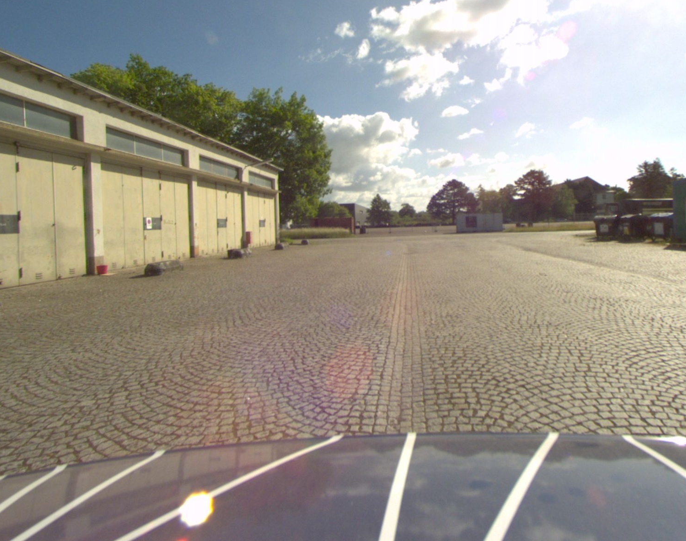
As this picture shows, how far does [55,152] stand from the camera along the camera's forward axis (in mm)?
12921

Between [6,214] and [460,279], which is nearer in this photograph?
[460,279]

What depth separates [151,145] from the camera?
56.6 feet

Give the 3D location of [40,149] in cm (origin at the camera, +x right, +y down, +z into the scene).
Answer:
(-788, -331, 1248)

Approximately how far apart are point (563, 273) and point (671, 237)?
1160 cm

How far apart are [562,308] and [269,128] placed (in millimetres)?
36308

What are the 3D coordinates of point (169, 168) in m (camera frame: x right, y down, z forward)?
(-6.55, -4.10, 17.50)

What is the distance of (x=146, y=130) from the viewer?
54.0ft

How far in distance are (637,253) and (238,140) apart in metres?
29.2

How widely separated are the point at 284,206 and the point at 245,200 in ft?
28.2

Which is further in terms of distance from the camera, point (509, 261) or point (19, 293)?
point (509, 261)

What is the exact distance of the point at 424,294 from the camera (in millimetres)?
9192

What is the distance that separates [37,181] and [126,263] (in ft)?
13.7

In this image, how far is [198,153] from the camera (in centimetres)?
2025

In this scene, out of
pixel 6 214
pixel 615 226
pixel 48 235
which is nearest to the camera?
pixel 6 214

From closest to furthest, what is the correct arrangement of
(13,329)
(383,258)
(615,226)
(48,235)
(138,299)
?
(13,329) < (138,299) < (48,235) < (383,258) < (615,226)

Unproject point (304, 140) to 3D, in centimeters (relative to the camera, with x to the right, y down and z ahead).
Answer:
(-278, -1065, 3406)

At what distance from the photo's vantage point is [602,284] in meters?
8.88

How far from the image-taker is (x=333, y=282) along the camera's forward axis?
1175cm

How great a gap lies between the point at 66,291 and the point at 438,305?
9890mm

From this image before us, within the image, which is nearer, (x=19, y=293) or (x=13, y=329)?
(x=13, y=329)

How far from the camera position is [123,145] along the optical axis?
1561cm

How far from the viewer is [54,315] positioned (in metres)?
8.86
